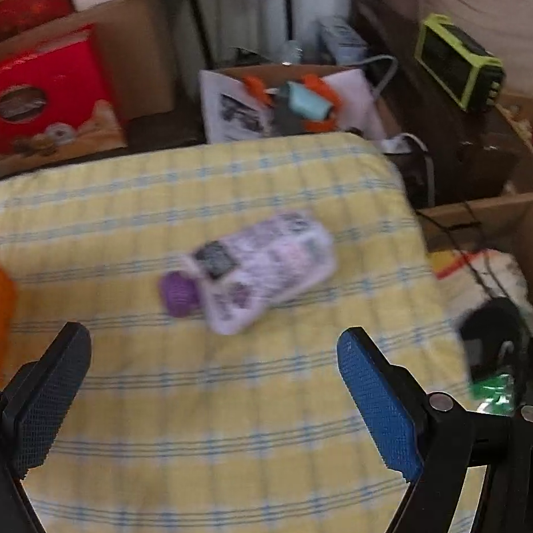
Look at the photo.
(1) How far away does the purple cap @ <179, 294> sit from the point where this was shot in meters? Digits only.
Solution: 0.220
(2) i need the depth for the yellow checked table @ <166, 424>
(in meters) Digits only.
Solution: 0.194
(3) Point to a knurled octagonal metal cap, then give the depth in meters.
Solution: Not in this picture
